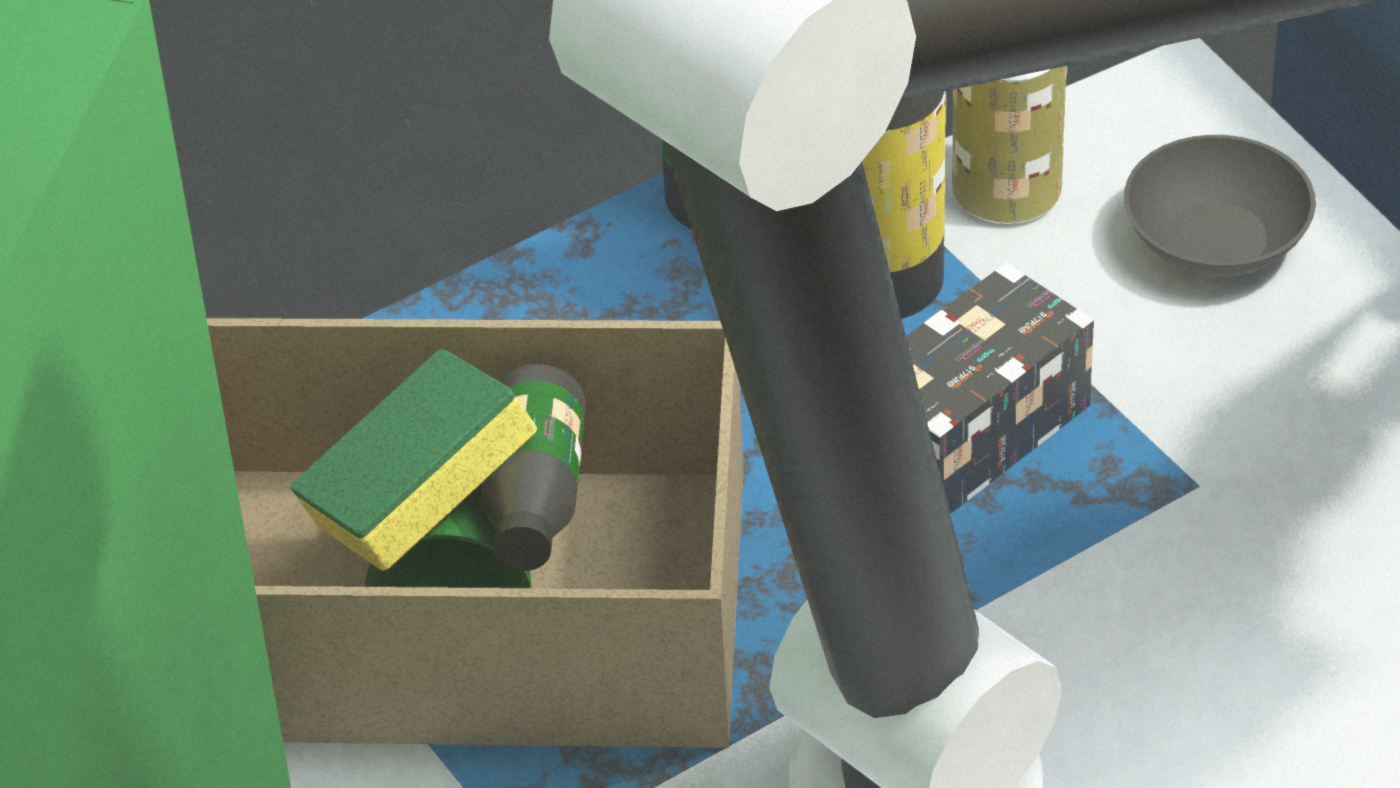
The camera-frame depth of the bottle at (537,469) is two hundred nine centimetres.
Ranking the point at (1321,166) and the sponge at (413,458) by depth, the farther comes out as the point at (1321,166).
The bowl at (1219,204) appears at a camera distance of two hundred thirty-eight centimetres.
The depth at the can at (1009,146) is two hundred thirty-three centimetres.
